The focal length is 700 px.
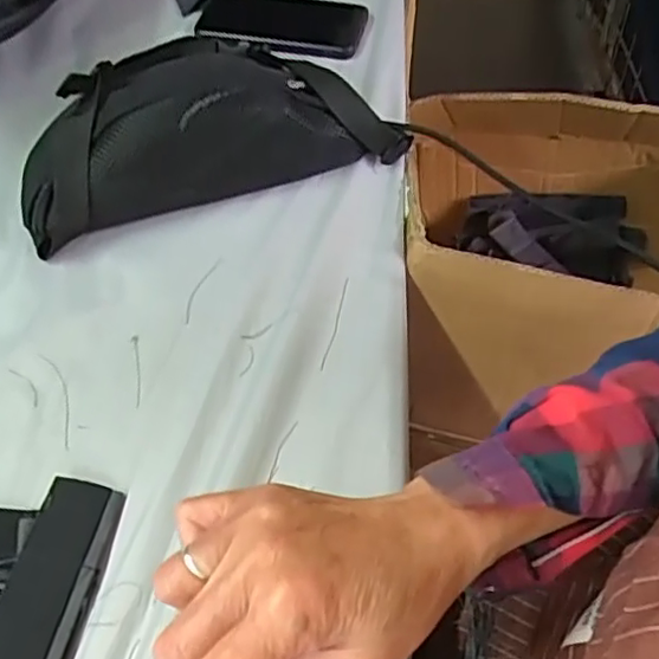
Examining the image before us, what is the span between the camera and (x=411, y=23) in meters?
0.947

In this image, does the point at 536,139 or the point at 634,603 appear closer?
the point at 634,603

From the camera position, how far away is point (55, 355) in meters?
0.515

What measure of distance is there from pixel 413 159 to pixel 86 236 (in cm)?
56.1

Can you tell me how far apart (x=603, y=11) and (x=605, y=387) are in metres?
1.375

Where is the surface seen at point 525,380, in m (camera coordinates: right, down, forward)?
(0.165, 0.044, 0.587)

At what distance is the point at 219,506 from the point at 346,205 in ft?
1.136

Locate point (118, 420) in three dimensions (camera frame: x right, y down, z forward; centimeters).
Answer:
(-14.5, 6.4, 48.4)

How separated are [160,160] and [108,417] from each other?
0.669 feet

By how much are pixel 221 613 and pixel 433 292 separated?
359 millimetres

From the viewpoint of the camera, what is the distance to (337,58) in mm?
683

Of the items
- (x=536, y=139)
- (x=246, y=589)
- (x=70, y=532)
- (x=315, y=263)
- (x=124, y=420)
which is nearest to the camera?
(x=246, y=589)

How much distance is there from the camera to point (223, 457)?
46.8cm

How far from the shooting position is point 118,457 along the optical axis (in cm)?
46.3

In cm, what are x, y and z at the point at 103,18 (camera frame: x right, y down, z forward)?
(-22.5, -30.8, 73.3)

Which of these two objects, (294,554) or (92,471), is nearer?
(294,554)

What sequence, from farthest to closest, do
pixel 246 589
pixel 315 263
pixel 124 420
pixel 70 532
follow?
pixel 315 263 > pixel 124 420 > pixel 70 532 > pixel 246 589

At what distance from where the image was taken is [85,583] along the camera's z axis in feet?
1.347

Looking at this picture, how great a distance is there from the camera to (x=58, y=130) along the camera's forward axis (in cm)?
56.8

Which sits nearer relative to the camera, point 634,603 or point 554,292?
point 634,603

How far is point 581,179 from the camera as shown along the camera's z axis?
1.011m

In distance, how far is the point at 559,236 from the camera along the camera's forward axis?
3.488 ft

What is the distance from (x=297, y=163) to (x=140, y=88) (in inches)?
5.46
